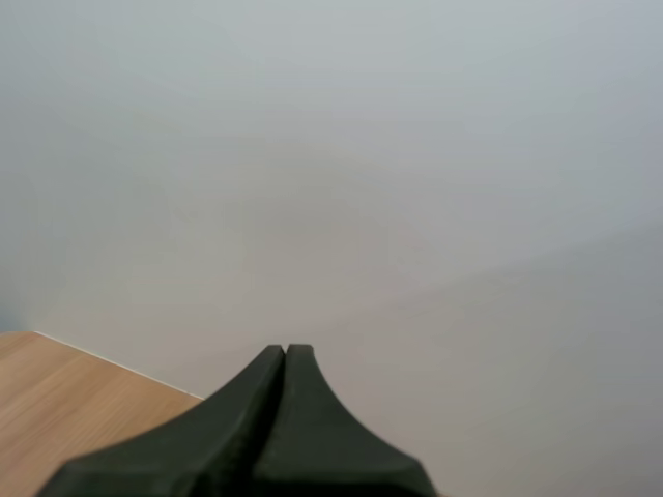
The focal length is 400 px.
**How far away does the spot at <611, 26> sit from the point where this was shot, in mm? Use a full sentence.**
Relative to the camera, the spot at <611, 26> sits at a depth of 291 millimeters.

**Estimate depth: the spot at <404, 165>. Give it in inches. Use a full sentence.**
The spot at <404, 165> appears at a camera distance of 14.8 inches.

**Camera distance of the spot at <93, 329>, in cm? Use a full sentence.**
In camera coordinates, the spot at <93, 329> has a depth of 62.8 centimeters.

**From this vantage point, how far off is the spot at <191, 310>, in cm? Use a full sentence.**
The camera is separated from the spot at <191, 310> by 54.3 centimeters.

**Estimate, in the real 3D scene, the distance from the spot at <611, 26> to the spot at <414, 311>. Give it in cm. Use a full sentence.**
The distance separating the spot at <611, 26> and the spot at <414, 311> is roughly 29.7 centimeters.

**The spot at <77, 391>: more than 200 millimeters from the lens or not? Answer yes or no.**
Yes

